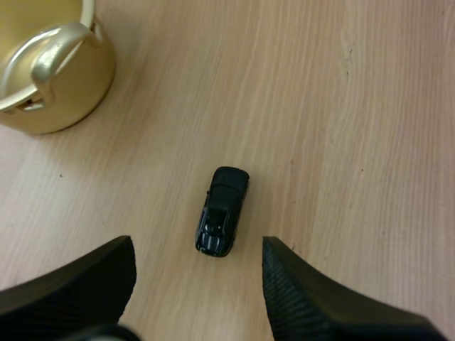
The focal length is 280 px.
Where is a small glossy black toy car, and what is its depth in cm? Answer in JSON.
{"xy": [222, 211], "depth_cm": 19.4}
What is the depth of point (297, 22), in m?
0.26
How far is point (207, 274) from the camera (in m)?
0.20
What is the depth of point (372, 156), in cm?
20.9
